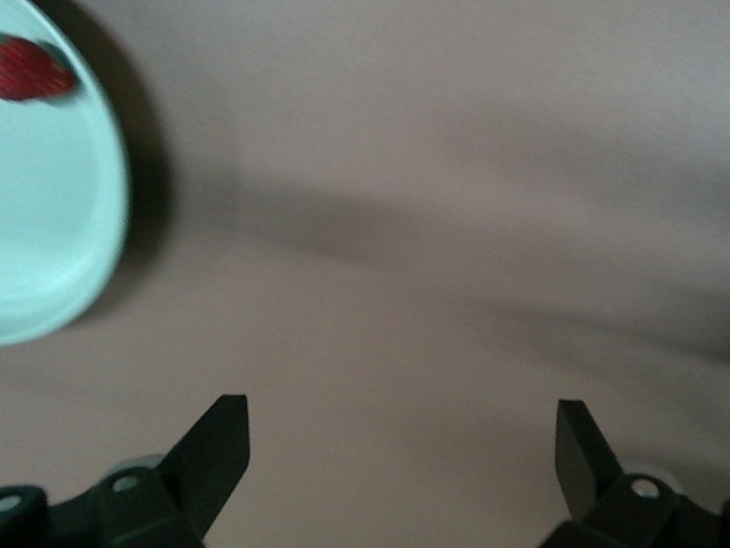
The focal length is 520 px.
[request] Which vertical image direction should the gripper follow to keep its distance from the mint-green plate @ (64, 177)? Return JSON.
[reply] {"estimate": "down"}
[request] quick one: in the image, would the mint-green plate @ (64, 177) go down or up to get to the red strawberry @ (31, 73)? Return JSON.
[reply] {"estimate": "up"}
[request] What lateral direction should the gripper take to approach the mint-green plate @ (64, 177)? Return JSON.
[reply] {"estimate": "left"}
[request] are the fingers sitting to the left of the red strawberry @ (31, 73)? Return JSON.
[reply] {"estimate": false}
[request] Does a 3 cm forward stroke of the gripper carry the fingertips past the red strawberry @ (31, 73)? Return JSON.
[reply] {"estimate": false}
